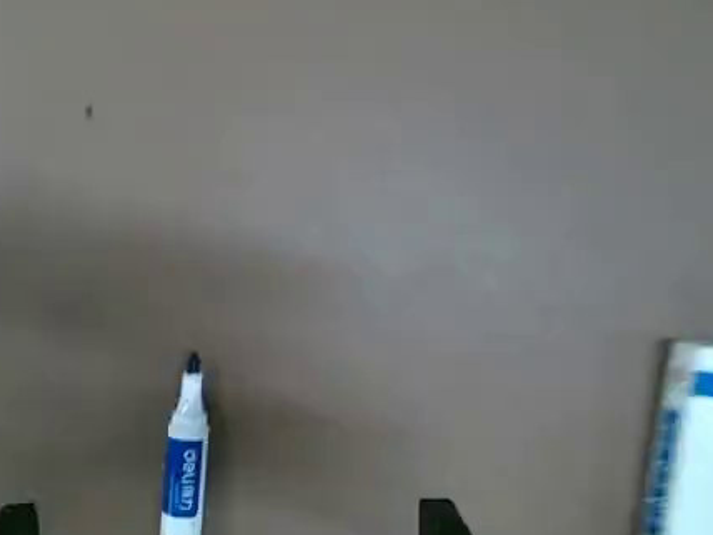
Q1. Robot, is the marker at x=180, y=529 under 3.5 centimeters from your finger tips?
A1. nope

